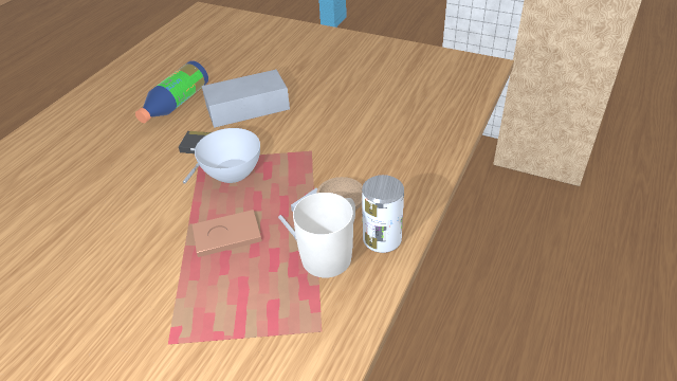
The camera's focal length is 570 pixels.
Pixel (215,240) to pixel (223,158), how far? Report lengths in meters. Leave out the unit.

0.226

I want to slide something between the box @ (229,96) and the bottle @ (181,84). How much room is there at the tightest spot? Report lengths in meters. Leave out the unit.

0.040

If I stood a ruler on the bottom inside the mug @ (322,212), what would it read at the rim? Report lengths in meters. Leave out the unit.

0.099

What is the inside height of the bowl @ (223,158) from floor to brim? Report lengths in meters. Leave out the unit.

0.057

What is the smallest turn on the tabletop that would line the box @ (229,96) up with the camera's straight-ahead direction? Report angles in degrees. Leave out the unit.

72

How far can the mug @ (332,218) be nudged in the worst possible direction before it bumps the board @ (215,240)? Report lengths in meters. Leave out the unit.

0.077

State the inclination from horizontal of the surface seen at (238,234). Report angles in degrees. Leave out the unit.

0

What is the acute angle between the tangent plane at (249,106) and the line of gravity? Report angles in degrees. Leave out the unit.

0

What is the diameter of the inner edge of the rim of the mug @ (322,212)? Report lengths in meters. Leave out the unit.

0.090

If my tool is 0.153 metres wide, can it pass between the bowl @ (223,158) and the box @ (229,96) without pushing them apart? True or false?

false

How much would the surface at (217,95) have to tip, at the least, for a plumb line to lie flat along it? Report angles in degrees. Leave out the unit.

90

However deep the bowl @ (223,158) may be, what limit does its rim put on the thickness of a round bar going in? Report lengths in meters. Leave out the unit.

0.122

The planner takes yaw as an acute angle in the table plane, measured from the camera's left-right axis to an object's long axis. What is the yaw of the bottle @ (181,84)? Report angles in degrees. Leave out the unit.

62

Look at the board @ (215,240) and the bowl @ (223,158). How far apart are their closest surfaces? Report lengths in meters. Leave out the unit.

0.078

